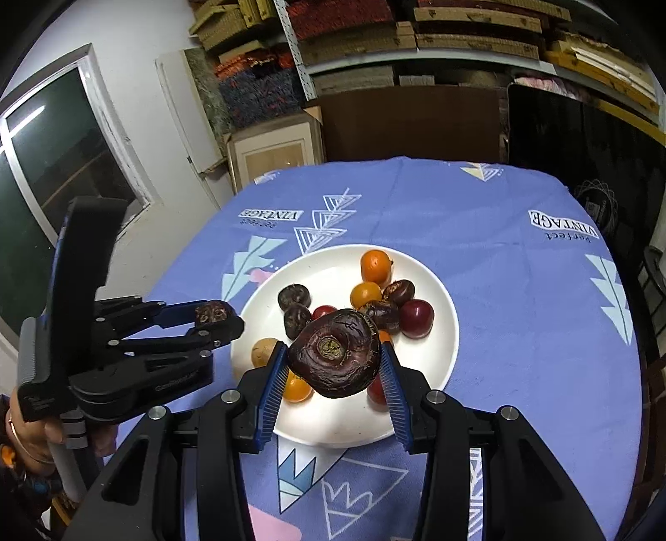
Prompt: Someone ordered these by distance from the lens, farthest first: the dark wrinkled fruit at (334, 353), then the orange at (375, 264). Is that wrong or correct?
Response: Wrong

Prompt: To make the dark wrinkled fruit at (334, 353) as far from the camera as the orange at (375, 264), which way would the dark wrinkled fruit at (334, 353) need to move, away from the camera or toward the camera?
Response: Away from the camera

